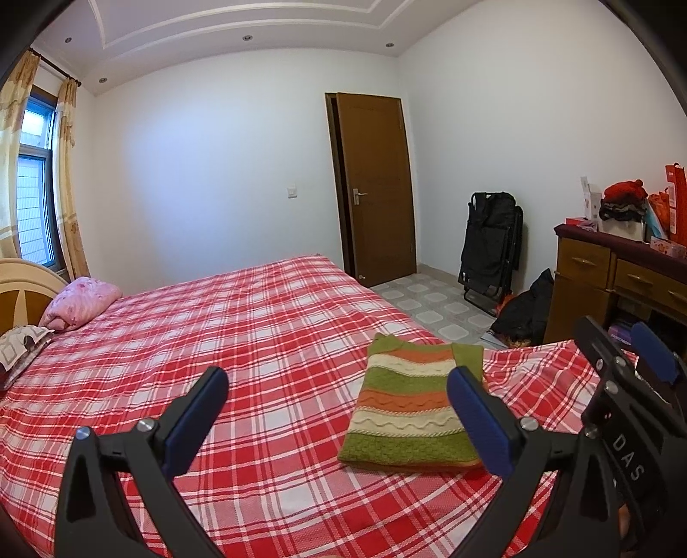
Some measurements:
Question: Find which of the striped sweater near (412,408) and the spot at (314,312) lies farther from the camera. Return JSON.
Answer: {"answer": "spot at (314,312)"}

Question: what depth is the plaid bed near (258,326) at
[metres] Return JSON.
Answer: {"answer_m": 0.72}

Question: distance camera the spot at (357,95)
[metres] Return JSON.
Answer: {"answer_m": 2.06}

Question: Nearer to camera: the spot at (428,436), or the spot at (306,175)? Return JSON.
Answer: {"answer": "spot at (428,436)"}

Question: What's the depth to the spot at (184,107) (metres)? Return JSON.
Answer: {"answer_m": 1.65}

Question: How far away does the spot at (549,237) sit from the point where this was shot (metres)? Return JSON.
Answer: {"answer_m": 1.35}

